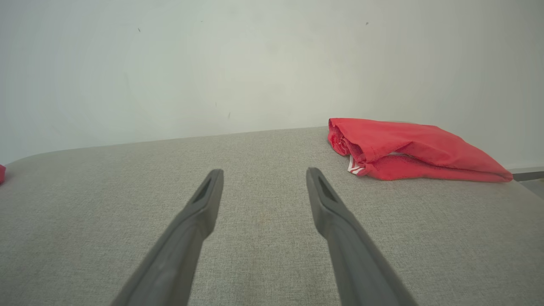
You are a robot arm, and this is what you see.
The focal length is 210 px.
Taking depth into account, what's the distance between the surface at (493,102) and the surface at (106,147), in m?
Roughly 1.041 m.

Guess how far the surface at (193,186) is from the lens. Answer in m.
Roughly 0.286 m.

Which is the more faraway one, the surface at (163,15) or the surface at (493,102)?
The surface at (493,102).

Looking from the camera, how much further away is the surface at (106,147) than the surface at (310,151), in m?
Roughly 0.107 m.

